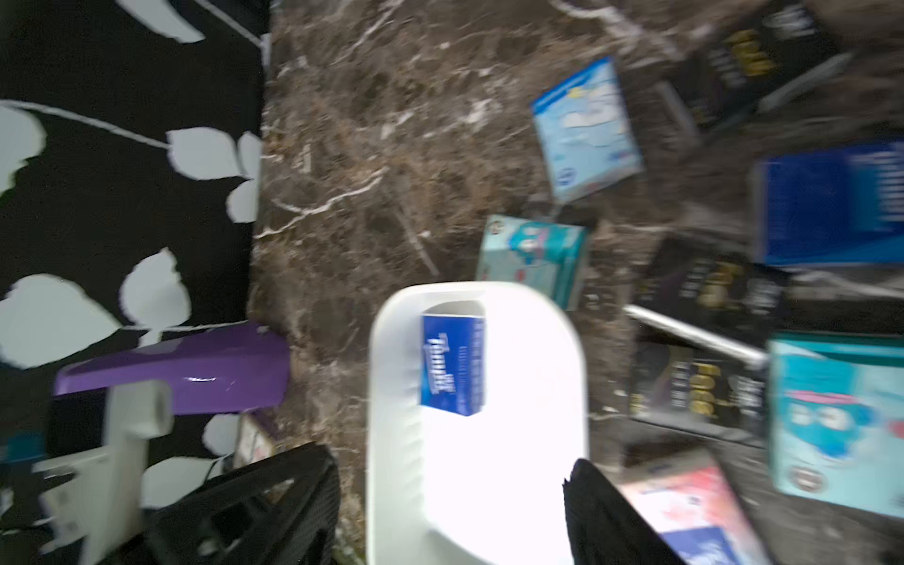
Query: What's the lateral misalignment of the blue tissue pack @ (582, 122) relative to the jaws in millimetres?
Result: Right 90 millimeters
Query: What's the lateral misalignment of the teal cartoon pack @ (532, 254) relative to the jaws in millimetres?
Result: Right 60 millimeters
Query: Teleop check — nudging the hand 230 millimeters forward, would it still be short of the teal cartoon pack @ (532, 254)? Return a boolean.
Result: False
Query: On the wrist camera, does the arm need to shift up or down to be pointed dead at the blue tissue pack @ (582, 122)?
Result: Up
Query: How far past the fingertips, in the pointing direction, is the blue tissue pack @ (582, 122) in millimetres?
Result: Around 178 millimeters
